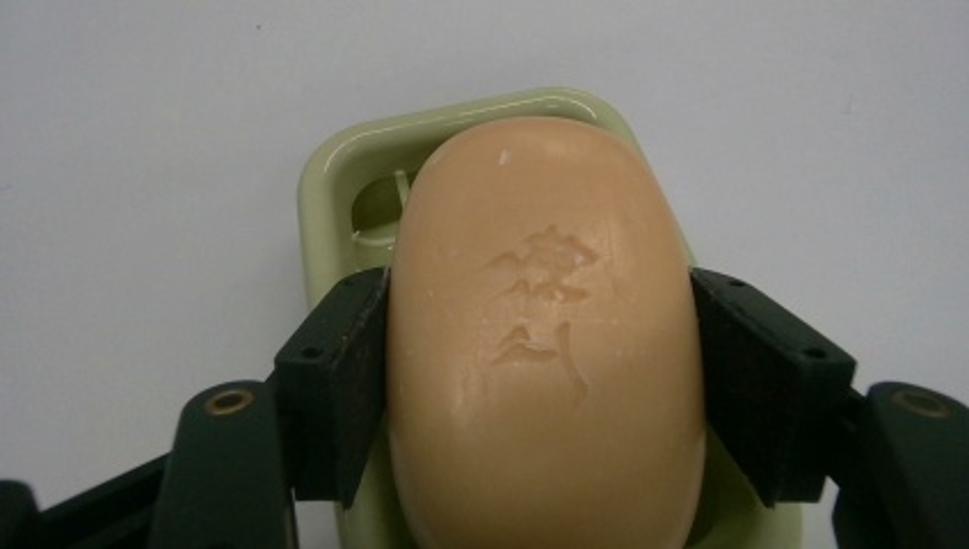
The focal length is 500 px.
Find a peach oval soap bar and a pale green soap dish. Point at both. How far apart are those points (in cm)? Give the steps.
Peach oval soap bar: pixel (547, 383), depth ≈ 7.3 cm
Pale green soap dish: pixel (364, 165), depth ≈ 12.5 cm
Gap in the image plane ≈ 5.9 cm
Depth gap = 12.5 - 7.3 = 5.2 cm
Distance = sqrt(gap in the image plane^2 + depth gap^2) = sqrt(5.9^2 + 5.2^2) = 7.9 cm
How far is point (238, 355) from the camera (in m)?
0.13
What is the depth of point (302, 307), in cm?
13.9
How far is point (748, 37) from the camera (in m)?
0.18
